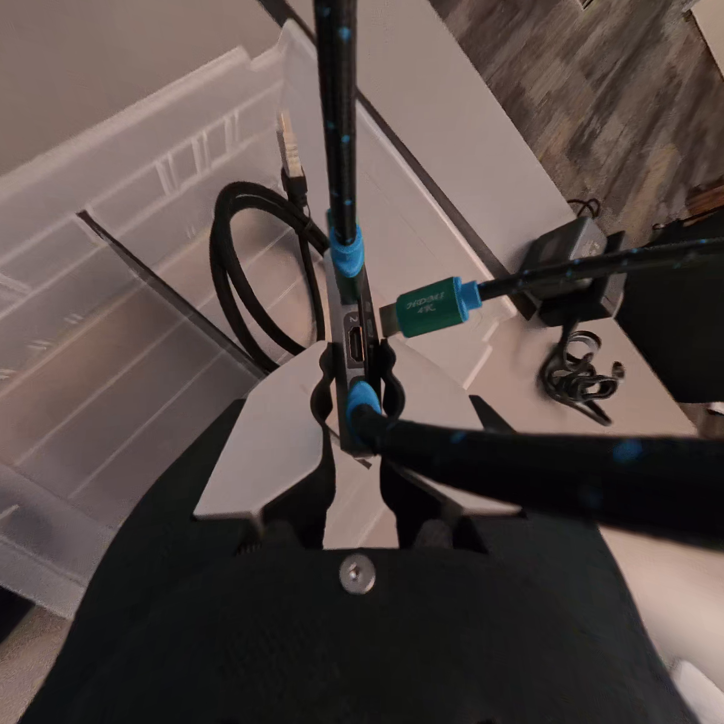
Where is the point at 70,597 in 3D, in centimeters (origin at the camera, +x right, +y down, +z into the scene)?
(-15.6, 12.6, 16.3)

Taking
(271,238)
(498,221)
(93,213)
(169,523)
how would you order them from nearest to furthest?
(169,523), (93,213), (271,238), (498,221)

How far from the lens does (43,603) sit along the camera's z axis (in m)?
0.153

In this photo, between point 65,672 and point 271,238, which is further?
point 271,238

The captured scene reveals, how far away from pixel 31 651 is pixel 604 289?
0.521m

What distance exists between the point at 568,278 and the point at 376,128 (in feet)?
0.458

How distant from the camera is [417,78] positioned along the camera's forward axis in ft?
1.039

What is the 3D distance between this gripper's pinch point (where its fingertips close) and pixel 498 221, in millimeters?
304

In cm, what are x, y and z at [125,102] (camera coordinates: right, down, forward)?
(-16.7, -18.4, 21.5)

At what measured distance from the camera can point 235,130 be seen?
0.189 meters

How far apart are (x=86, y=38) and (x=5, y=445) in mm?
274

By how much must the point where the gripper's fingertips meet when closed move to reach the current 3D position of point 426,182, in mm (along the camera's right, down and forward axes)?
(68, -179, 170)

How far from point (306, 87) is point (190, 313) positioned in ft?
0.531

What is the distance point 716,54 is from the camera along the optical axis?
229.7cm

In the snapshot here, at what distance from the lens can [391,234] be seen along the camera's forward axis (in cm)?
25.2

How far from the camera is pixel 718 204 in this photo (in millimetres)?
1894

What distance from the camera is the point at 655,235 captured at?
1.818 meters

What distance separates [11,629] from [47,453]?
0.316 feet

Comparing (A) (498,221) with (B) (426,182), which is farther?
(A) (498,221)

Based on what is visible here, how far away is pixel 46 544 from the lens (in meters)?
0.167

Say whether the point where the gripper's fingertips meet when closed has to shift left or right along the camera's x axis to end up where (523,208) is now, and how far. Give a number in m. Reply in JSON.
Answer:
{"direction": "right", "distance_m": 0.198}

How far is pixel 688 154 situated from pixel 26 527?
3.413 metres

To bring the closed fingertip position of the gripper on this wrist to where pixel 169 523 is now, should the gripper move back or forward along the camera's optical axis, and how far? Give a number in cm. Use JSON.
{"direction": "back", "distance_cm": 8.4}

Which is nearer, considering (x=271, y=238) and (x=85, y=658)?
(x=85, y=658)

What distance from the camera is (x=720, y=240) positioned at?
0.312ft

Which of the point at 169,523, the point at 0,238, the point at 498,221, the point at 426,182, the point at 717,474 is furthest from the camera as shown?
the point at 498,221

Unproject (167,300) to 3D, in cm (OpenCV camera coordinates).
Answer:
(-13.8, -4.4, 21.6)
